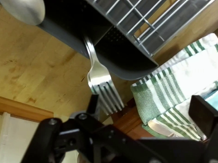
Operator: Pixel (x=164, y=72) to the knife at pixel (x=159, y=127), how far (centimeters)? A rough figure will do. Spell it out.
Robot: Thirteen centimetres.
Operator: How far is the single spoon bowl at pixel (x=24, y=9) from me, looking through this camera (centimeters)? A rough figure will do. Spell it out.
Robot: Fifteen centimetres.
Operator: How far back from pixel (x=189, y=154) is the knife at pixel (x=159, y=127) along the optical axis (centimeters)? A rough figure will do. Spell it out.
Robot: Twenty-nine centimetres.
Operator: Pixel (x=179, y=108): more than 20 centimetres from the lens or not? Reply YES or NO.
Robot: YES.
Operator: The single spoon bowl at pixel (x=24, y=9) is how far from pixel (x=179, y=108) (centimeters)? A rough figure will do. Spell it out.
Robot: Thirty-one centimetres.
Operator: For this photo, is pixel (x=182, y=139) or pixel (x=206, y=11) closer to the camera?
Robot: Pixel (x=182, y=139).
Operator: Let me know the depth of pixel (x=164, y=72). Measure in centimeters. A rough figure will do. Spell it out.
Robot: Thirty-three centimetres.
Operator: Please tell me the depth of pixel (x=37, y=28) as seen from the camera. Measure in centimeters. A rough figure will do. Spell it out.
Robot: Thirty-three centimetres.
